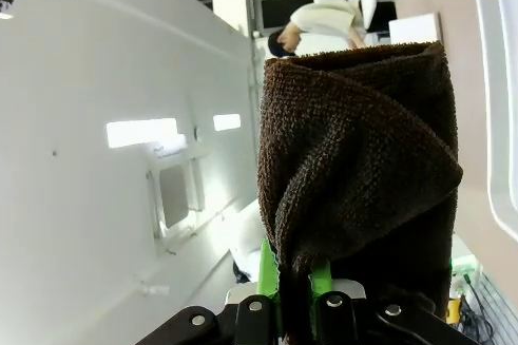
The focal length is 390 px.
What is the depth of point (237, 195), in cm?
476.5
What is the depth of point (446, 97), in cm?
13.0
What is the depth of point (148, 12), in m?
3.058
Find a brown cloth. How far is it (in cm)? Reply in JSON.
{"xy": [359, 178], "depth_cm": 12.4}
